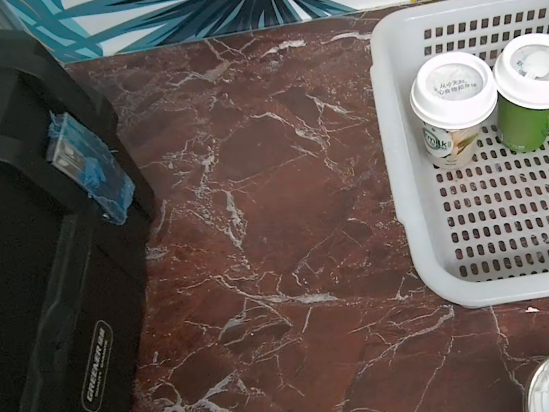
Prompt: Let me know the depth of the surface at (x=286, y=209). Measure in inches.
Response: Around 17.0 inches

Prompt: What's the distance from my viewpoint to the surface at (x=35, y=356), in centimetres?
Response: Around 27.9 centimetres

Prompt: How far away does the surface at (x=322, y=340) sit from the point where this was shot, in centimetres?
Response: Around 34.9 centimetres

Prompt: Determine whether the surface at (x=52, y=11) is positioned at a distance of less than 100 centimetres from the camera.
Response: Yes

